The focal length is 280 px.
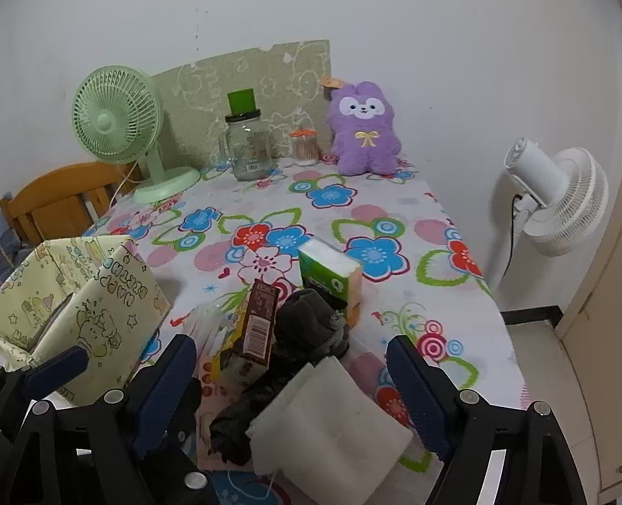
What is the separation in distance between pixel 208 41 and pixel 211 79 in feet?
0.331

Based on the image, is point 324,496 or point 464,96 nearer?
point 324,496

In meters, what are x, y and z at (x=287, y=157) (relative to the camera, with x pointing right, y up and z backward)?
(-0.053, 0.226, -0.647)

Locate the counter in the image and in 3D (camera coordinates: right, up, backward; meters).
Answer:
[425,279], at (0.122, -0.028, -0.281)

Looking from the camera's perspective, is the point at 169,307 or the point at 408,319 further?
the point at 169,307

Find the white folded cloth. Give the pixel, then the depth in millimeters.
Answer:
(329,440), 126 millimeters

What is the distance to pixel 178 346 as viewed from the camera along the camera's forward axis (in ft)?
0.310

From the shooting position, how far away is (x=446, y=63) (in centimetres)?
48.8

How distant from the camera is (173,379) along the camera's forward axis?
0.083 metres

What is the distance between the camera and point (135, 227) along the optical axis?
17.86 inches

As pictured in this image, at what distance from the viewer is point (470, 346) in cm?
20.9

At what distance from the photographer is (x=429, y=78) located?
0.518m

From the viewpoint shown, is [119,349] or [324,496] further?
[119,349]

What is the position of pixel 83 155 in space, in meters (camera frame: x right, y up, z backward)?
(-0.708, 0.319, -0.637)

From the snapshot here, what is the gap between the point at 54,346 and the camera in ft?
0.411

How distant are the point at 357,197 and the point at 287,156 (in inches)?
11.37

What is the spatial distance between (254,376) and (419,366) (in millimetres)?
106

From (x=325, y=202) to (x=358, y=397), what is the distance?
1.090 feet

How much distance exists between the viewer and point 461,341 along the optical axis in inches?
8.46
